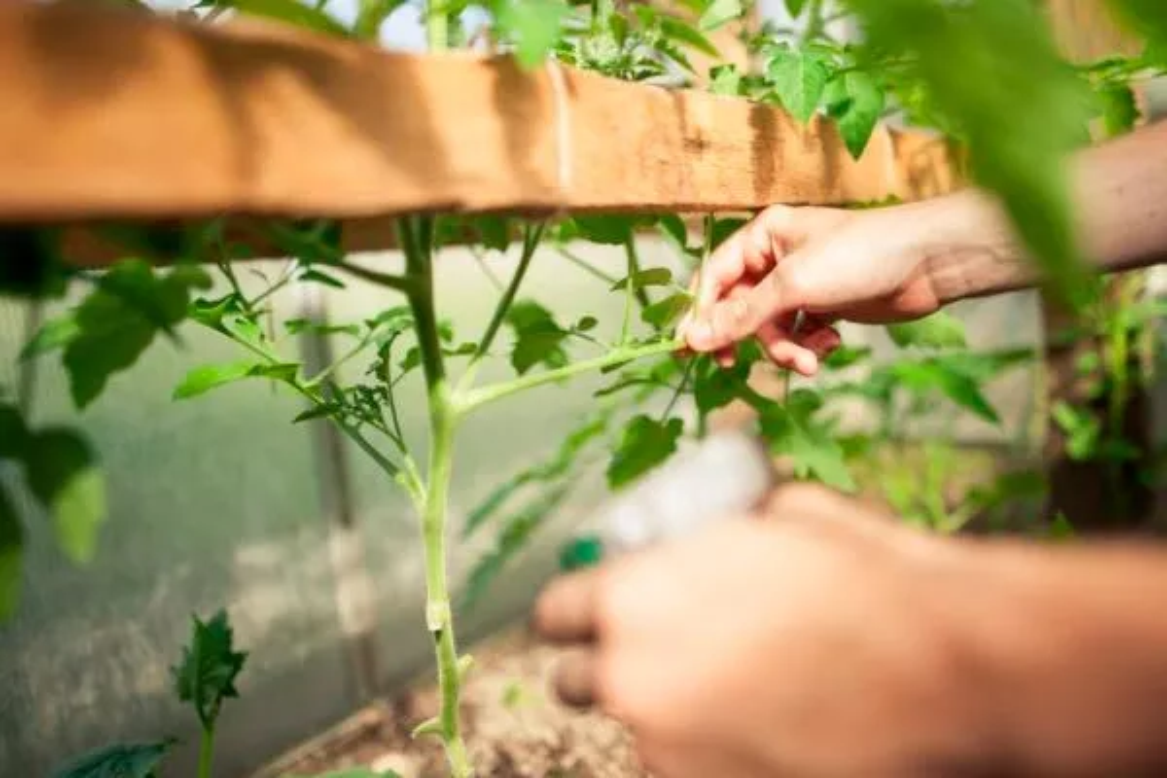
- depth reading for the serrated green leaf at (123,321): 587mm
